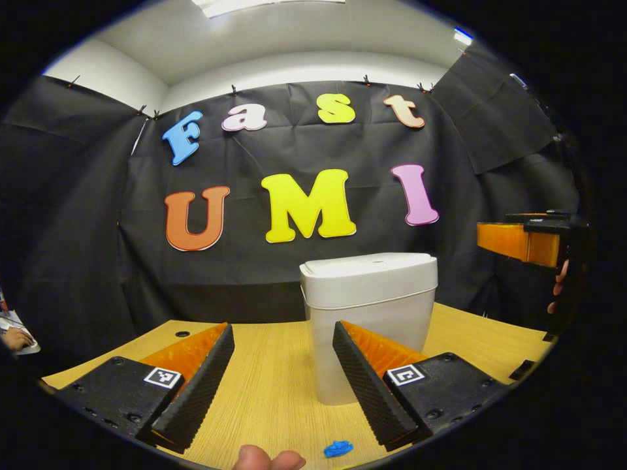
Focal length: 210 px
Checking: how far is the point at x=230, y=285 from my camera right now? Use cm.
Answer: About 66.9 centimeters
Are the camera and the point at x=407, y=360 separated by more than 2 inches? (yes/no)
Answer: Yes
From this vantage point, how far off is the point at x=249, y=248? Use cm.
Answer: About 70.2 centimeters
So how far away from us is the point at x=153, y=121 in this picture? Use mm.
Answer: About 690 millimeters
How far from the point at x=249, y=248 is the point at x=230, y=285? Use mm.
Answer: About 166 millimeters
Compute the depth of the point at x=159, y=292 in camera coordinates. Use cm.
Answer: About 63.2 centimeters
